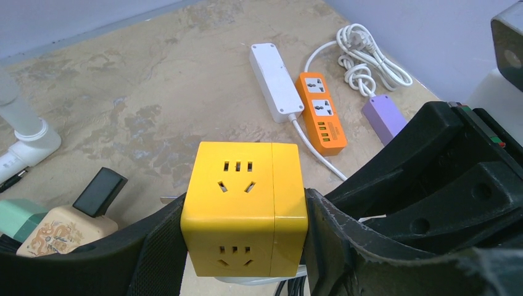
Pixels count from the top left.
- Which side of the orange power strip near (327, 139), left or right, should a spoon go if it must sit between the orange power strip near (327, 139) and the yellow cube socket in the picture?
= left
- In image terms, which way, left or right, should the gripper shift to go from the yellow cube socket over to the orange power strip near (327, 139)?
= right
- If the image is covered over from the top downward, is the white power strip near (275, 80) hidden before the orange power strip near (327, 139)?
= yes
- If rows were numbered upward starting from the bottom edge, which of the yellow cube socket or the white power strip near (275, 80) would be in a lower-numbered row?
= the yellow cube socket
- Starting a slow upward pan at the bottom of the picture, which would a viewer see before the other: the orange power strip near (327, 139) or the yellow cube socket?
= the yellow cube socket
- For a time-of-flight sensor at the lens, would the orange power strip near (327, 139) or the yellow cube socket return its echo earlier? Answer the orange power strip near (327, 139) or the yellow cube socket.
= the yellow cube socket
